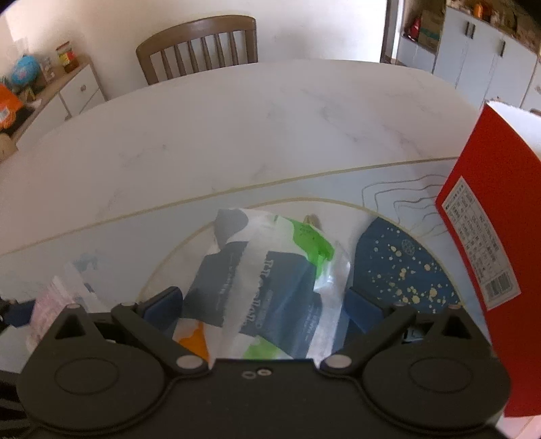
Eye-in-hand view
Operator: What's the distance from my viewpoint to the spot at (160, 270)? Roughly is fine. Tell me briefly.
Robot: From where the picture was taken, the spot at (160, 270) is about 17 centimeters away.
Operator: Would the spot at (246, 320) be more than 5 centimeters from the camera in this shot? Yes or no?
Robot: Yes.
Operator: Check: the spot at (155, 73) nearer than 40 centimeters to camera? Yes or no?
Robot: No.
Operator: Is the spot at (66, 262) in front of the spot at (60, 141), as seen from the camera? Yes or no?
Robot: Yes.
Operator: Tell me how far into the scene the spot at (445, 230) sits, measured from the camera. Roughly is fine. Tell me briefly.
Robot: The depth of the spot at (445, 230) is 17 centimeters.
